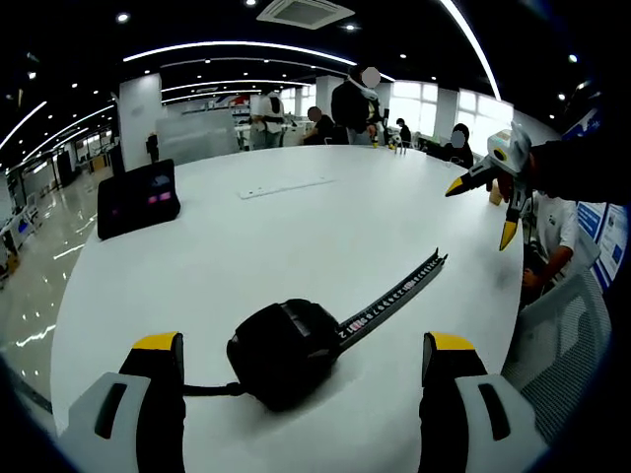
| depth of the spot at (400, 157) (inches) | 48.2 |
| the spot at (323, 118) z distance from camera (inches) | 114.3 |
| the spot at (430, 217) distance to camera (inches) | 18.4 |
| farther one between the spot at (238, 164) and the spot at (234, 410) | spot at (238, 164) |
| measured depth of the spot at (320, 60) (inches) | 157.6 |
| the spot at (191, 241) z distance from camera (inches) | 13.1 |
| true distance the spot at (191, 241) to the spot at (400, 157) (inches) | 52.4 |
